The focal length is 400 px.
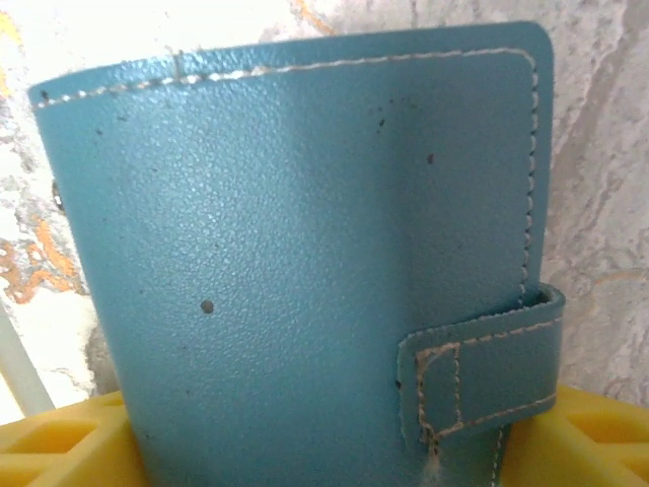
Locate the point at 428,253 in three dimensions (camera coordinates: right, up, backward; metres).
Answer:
(0.013, -0.001, -0.052)

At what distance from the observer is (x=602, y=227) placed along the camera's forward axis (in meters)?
0.08

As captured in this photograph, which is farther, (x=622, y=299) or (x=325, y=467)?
(x=622, y=299)

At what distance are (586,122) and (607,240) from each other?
0.03 metres

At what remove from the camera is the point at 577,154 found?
7.4cm

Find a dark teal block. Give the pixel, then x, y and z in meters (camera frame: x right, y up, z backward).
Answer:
(305,255), at (-0.003, -0.002, -0.049)

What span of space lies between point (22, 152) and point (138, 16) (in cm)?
3.3

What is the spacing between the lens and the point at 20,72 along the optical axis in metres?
0.07

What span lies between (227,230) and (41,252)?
55 millimetres

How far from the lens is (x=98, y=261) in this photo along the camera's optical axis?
0.05 meters

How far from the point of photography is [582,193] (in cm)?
7.6

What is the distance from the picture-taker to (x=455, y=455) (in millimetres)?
63

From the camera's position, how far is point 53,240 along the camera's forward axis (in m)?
0.08

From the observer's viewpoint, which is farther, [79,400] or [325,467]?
[79,400]

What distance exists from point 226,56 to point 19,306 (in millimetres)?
74

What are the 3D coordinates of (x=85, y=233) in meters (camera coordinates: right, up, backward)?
(-0.032, 0.001, -0.052)

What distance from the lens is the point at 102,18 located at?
0.06 meters
